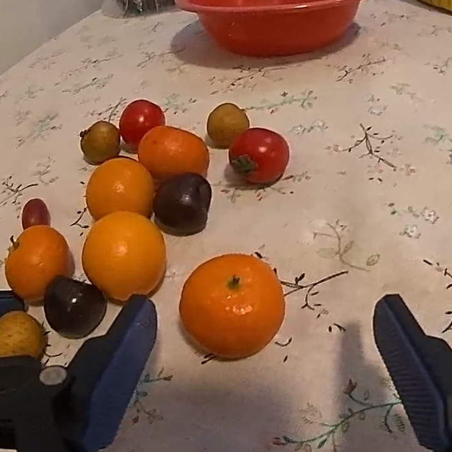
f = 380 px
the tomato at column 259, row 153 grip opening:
31 mm
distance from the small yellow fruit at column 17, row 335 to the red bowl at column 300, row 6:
278 mm
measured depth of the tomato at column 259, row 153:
194 mm
